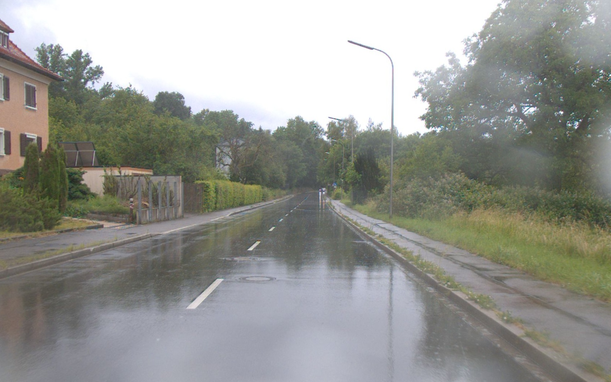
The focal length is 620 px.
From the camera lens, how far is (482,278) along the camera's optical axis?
10.3 m

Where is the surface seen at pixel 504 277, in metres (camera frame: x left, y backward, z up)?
(-3.42, -10.55, -1.42)

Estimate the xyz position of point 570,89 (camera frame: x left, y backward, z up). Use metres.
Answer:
(-15.60, -36.07, 5.71)

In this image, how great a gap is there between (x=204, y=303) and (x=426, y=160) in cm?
2602

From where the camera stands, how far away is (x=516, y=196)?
3108 cm

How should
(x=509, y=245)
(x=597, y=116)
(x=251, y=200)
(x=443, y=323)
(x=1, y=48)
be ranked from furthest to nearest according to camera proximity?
(x=251, y=200)
(x=1, y=48)
(x=597, y=116)
(x=509, y=245)
(x=443, y=323)

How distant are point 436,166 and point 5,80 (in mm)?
24767

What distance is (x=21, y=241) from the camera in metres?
17.2

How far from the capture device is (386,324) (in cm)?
738

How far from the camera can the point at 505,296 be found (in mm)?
8447

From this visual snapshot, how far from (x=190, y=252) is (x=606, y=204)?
27.6m

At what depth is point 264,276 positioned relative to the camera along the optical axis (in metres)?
11.6

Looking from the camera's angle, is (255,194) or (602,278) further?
(255,194)

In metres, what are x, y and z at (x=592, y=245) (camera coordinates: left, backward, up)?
(-5.94, -12.70, -1.07)

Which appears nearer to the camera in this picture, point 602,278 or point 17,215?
point 602,278

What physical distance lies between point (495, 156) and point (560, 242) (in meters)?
25.7

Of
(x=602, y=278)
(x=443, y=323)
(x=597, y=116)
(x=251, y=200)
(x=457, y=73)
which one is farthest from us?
(x=251, y=200)

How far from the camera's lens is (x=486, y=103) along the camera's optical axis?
131 ft

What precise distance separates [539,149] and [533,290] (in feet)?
94.0

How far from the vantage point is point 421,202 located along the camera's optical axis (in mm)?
30587

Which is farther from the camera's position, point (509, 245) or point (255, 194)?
point (255, 194)

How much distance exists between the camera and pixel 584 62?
101 feet

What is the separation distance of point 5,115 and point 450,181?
82.7 ft
